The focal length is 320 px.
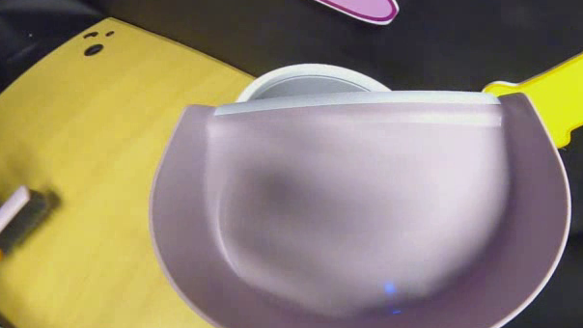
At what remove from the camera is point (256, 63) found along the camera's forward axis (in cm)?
55.9

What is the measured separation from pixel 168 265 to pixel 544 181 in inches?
6.99

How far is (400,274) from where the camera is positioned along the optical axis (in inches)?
5.29

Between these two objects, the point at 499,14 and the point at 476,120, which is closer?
the point at 476,120

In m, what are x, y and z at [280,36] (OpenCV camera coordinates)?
(-0.028, -0.228, 0.450)

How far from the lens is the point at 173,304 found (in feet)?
1.233

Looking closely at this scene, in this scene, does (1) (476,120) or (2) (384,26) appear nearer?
(1) (476,120)

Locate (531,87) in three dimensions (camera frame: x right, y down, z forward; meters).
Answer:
(0.274, -0.117, 0.275)

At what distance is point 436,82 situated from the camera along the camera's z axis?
1.211ft

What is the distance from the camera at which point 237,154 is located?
179 millimetres

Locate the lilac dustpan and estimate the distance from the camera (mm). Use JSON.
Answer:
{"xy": [362, 221], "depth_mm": 152}

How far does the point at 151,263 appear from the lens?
0.402 metres

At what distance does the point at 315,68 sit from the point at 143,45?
1.663 feet

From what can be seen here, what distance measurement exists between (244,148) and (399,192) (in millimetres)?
92

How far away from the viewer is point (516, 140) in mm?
134

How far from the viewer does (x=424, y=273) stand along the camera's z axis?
0.428ft

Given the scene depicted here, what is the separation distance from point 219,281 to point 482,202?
0.140m
